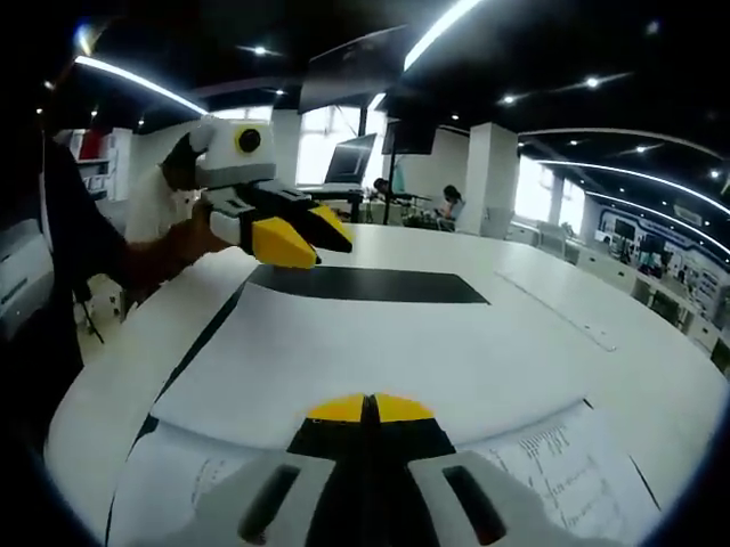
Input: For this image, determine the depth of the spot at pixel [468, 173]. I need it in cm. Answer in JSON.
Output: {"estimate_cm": 407.8}
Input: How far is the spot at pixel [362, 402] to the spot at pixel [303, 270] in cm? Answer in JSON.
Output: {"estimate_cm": 26.2}
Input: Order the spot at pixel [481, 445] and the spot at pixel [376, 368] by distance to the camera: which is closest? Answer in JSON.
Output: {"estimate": "spot at pixel [481, 445]"}
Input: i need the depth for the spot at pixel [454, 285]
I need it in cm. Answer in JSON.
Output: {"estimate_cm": 34.9}
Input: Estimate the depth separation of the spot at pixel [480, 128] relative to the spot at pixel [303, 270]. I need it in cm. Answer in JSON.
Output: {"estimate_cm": 319.7}
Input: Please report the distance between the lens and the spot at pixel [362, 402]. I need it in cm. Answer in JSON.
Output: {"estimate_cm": 10.5}
